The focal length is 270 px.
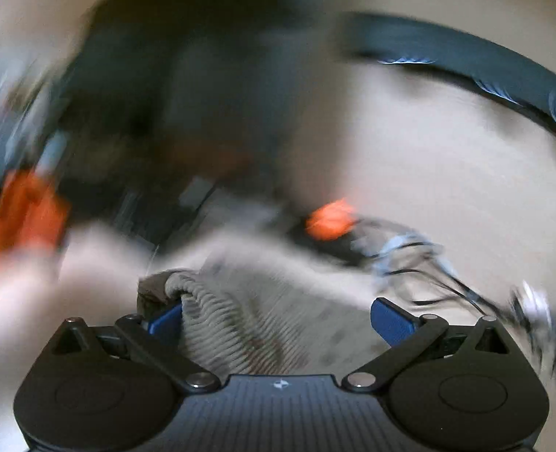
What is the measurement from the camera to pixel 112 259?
0.833 ft

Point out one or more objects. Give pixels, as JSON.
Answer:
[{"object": "cloth", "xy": [190, 284]}]

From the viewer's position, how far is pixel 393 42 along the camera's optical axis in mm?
290

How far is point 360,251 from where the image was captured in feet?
1.219

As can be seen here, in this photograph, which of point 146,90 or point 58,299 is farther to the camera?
point 146,90

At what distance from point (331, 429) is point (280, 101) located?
1.020ft

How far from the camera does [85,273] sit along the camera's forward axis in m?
0.224

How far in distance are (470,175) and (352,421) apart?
380 millimetres

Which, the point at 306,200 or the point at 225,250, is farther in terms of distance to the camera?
the point at 306,200

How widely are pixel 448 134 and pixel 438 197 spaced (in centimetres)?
9.1

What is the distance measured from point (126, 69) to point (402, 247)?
1.866 ft

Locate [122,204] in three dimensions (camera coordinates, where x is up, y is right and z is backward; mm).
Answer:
(30, -202, -314)

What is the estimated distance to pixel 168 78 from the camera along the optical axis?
1.174ft

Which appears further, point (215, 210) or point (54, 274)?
point (215, 210)

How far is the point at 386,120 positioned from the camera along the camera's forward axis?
1.140 ft

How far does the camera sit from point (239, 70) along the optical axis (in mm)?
303

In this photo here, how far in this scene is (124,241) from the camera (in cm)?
28.8

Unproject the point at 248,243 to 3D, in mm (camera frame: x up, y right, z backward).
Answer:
(-22, -38, -347)
